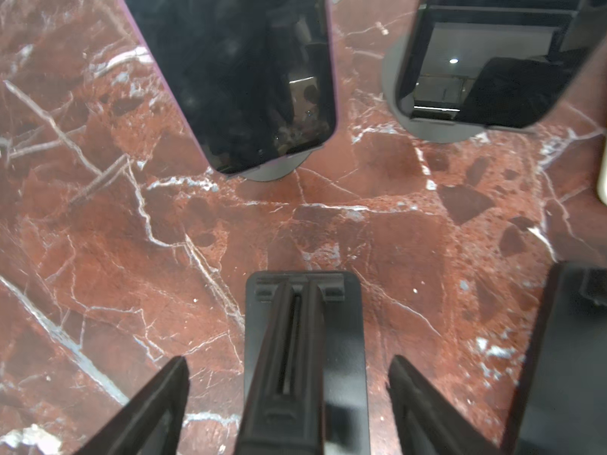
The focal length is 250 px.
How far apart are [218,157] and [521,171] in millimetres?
178

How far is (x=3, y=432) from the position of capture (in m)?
0.16

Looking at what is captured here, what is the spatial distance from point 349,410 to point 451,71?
0.483 ft

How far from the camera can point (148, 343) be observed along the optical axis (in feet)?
0.54

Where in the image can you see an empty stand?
(344, 316)

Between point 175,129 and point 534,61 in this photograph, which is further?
point 175,129

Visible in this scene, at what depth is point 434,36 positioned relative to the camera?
0.11 meters

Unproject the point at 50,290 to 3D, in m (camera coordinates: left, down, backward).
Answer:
(0.188, 0.043, -0.177)

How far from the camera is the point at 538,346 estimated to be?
0.14 meters

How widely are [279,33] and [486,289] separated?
6.48 inches

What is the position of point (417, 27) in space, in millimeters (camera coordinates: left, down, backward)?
(-48, -80, -112)

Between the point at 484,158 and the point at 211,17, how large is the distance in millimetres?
167

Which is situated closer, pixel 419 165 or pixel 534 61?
pixel 534 61

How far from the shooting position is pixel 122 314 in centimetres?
17.0

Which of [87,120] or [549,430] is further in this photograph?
[87,120]

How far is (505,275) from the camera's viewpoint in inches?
6.07

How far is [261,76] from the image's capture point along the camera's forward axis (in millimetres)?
106

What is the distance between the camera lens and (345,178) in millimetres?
171
